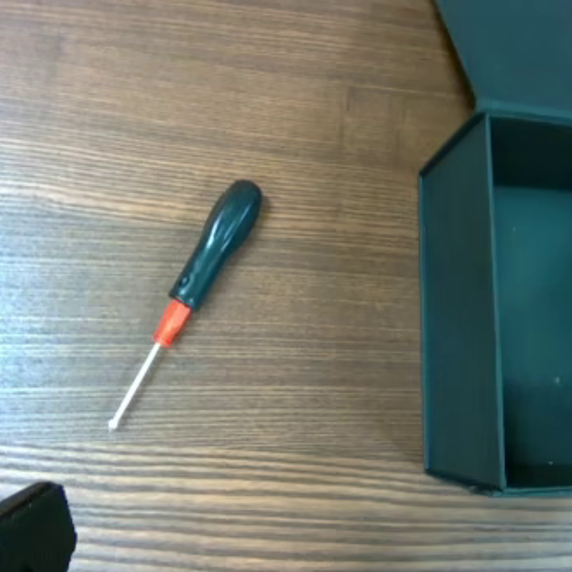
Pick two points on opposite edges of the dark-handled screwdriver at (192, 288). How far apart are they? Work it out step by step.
Physical size ≈ 14.5 cm
Endpoints: (115, 428), (252, 182)
Size in pixels = √((252 − 115)² + (428 − 182)²) = 282 px
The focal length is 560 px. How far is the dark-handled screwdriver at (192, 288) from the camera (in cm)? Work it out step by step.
Depth = focal length × physical size ÷ size in pixels = 560 × 14.5 ÷ 282 = 28.8 cm
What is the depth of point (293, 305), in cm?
31.3
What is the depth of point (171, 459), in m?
0.287
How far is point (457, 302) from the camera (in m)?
0.290
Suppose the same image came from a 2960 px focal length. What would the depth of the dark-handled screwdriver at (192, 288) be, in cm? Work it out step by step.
Depth = focal length × physical size ÷ size in pixels = 2960 × 14.5 ÷ 282 = 152.2 cm
